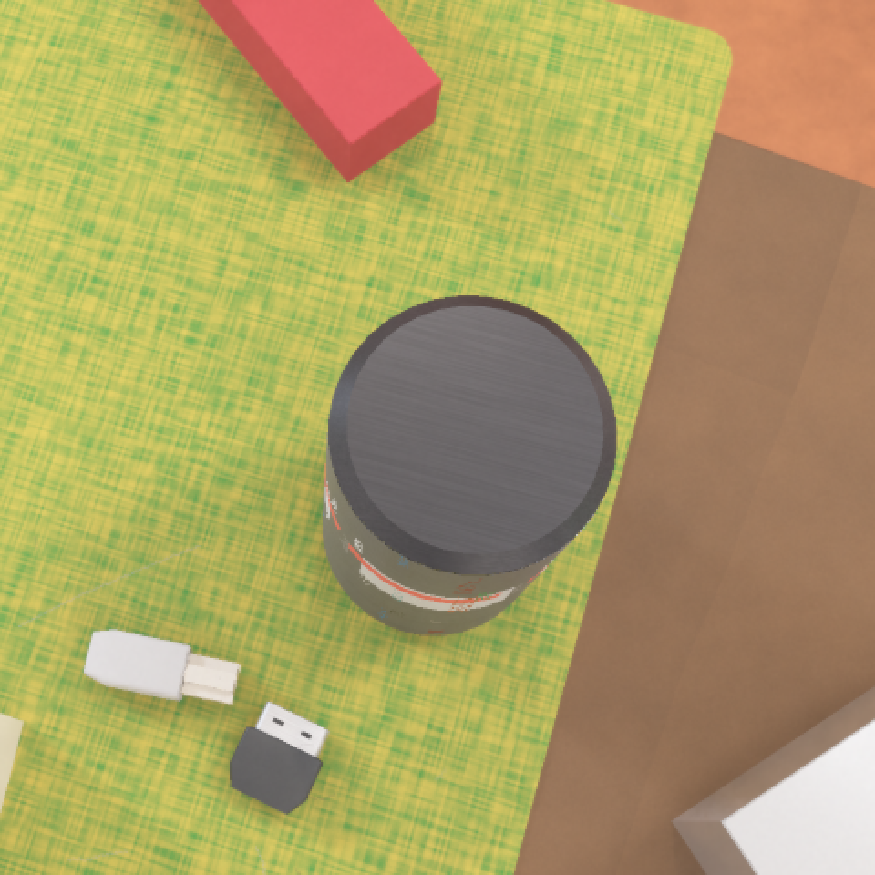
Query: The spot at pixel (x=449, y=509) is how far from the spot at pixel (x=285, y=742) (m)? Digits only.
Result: 0.128
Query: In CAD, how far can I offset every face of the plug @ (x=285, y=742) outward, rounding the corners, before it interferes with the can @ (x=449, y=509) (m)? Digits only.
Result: 0.035
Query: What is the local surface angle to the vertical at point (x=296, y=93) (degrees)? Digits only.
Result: 1
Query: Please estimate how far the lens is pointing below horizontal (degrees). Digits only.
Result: 75
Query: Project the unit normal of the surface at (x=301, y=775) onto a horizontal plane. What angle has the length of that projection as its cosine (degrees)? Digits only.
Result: 89
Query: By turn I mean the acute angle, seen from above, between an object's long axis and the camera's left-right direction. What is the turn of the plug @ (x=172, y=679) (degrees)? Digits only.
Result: 10
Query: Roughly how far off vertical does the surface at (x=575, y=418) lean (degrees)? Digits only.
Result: 90
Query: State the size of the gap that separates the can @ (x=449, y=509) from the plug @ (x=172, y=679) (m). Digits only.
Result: 0.038
